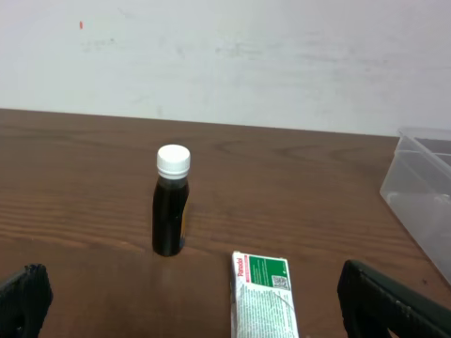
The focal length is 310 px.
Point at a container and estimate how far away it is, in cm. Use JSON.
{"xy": [434, 183], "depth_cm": 33.8}
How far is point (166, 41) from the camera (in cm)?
54.4
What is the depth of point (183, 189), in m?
0.286
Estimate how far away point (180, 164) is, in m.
0.270
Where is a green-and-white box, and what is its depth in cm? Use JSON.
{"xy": [263, 314], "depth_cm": 23.3}
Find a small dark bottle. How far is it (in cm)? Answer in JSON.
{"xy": [171, 193], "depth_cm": 28.0}
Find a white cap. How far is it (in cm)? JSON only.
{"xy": [173, 154], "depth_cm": 27.1}
